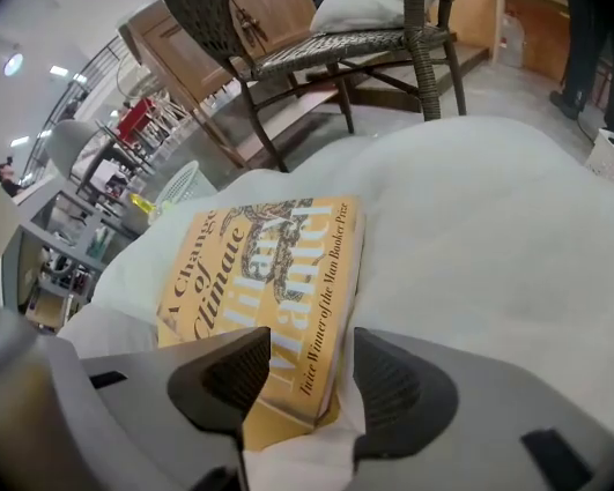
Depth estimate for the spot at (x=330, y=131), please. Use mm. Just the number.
767
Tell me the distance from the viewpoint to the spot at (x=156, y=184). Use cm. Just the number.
73.5
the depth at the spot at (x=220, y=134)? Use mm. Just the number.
531
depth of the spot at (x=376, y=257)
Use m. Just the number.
0.133
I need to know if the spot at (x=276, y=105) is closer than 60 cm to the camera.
No.
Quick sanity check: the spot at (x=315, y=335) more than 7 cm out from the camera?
Yes.
